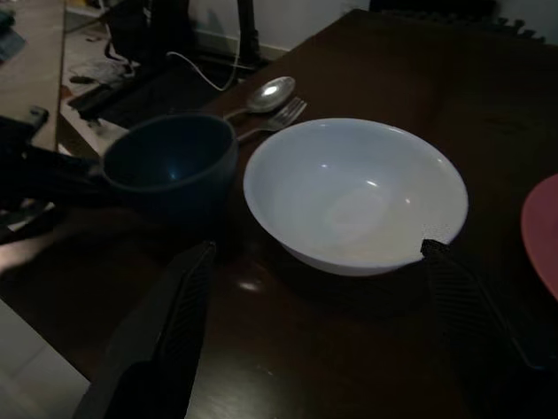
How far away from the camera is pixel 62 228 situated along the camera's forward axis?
293 millimetres

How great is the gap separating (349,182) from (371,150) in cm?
3.4

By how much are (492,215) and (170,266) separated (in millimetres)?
282

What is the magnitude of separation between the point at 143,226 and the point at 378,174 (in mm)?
203

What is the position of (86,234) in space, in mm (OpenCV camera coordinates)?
(-153, 20, 290)

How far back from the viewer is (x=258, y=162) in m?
0.283

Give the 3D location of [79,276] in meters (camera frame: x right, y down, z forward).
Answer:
(-0.143, 0.048, 0.263)

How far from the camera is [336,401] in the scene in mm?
201

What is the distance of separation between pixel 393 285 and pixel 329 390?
0.083 meters

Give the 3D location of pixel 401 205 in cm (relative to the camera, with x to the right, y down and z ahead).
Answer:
(10.0, -0.3, 29.4)

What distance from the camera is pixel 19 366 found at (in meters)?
0.922

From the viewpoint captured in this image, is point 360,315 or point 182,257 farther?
point 360,315

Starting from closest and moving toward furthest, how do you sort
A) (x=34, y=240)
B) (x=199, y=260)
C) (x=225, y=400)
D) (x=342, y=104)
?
(x=199, y=260) < (x=225, y=400) < (x=34, y=240) < (x=342, y=104)

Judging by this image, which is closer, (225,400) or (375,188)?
(225,400)

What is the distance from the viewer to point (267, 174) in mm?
286

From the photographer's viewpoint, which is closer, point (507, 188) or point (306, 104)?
point (507, 188)

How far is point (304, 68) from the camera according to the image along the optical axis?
48.9 cm

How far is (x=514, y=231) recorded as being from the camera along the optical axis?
0.903ft

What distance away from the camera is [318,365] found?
0.704 feet

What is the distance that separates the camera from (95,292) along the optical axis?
25.4 centimetres

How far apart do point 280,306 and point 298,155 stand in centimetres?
13.0

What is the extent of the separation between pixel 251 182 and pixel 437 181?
146mm

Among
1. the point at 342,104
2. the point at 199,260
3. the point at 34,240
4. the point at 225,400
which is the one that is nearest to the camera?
the point at 199,260
